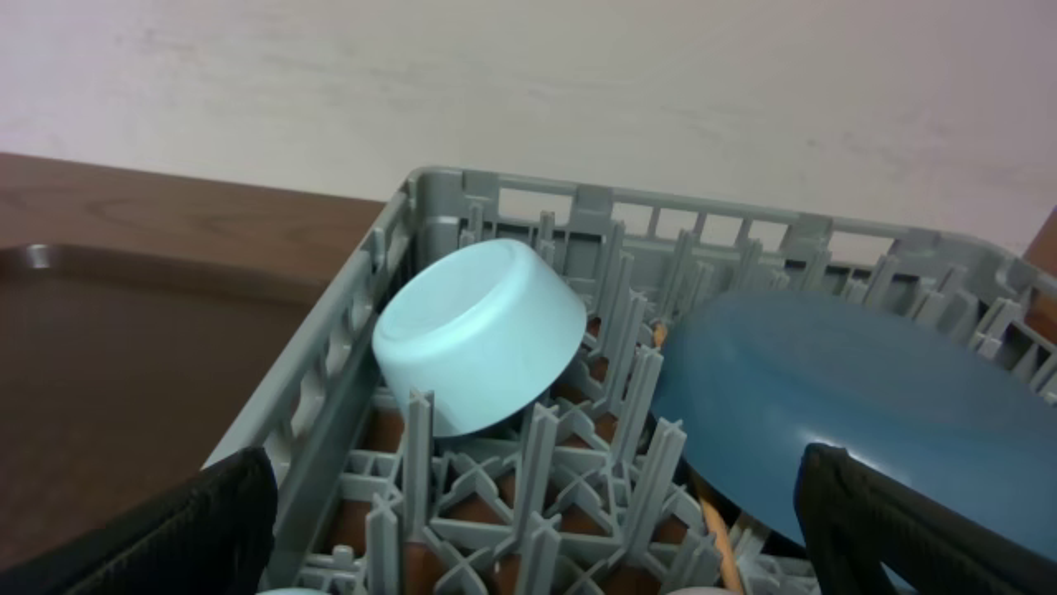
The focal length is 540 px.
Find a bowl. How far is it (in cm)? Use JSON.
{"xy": [479, 329], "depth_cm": 24.0}
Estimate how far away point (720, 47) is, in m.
0.52
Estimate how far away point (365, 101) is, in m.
0.56
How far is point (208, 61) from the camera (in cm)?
55.2
